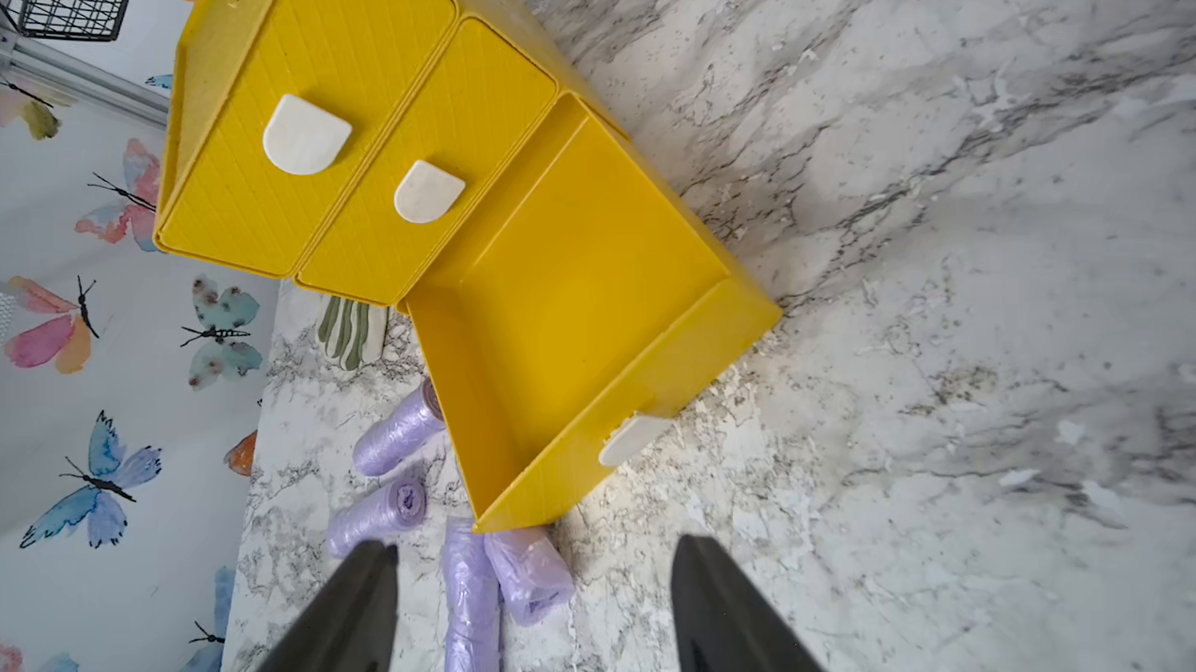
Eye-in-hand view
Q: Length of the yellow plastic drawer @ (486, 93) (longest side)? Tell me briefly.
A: Measured end to end, the yellow plastic drawer @ (486, 93) is approximately 17.8 centimetres.
